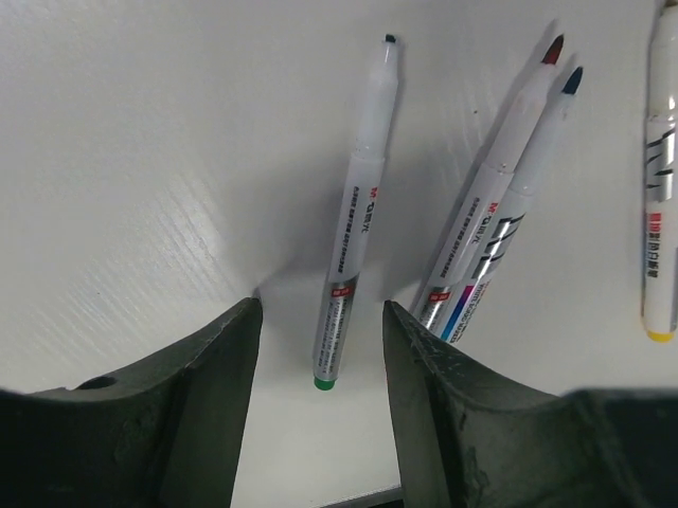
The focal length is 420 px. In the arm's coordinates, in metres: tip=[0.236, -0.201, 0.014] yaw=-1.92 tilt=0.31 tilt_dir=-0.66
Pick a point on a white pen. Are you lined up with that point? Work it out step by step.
White pen: at (368, 158)
Where the gripper would land: (341, 309)
Error right in the picture ≈ 0.009 m
Error up in the picture ≈ 0.055 m
Picture right, in the arm's axes = (cos(yaw), sin(yaw)) = (cos(-1.92), sin(-1.92)) = (-0.342, -0.940)
Picture up, in the arm's axes = (-sin(yaw), cos(yaw)) = (0.940, -0.342)
Move = error right × picture right + error up × picture up = 0.009 × (-0.342, -0.940) + 0.055 × (0.940, -0.342) = (0.049, -0.027) m
Goal = tip + move = (0.236, -0.201) + (0.049, -0.027) = (0.285, -0.228) m
Distance to move = √(0.049² + (-0.027)²) = 0.056 m
Lined up (within 0.02 m)? 0.056 ≥ 0.02, so no
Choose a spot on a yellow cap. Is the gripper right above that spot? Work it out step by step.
Yellow cap: at (660, 338)
Where the gripper would land: (341, 309)
Error right in the picture ≈ 0.133 m
Error up in the picture ≈ -0.025 m
Picture right, in the arm's axes = (cos(yaw), sin(yaw)) = (cos(-1.92), sin(-1.92)) = (-0.342, -0.940)
Picture up, in the arm's axes = (-sin(yaw), cos(yaw)) = (0.940, -0.342)
Move = error right × picture right + error up × picture up = 0.133 × (-0.342, -0.940) + (-0.025) × (0.940, -0.342) = (-0.069, -0.116) m
Goal = tip + move = (0.236, -0.201) + (-0.069, -0.116) = (0.167, -0.317) m
Distance to move = √((-0.069)² + (-0.116)²) = 0.135 m
Lined up (within 0.02 m)? 0.135 ≥ 0.02, so no
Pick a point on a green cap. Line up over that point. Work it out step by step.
Green cap: at (323, 385)
Where the gripper would land: (341, 309)
Error right in the picture ≈ -0.008 m
Error up in the picture ≈ -0.040 m
Picture right, in the arm's axes = (cos(yaw), sin(yaw)) = (cos(-1.92), sin(-1.92)) = (-0.342, -0.940)
Picture up, in the arm's axes = (-sin(yaw), cos(yaw)) = (0.940, -0.342)
Move = error right × picture right + error up × picture up = -0.008 × (-0.342, -0.940) + (-0.040) × (0.940, -0.342) = (-0.035, 0.021) m
Goal = tip + move = (0.236, -0.201) + (-0.035, 0.021) = (0.201, -0.180) m
Distance to move = √((-0.035)² + 0.021²) = 0.041 m
Lined up before moving (within 0.02 m)? 0.041 ≥ 0.02, so no
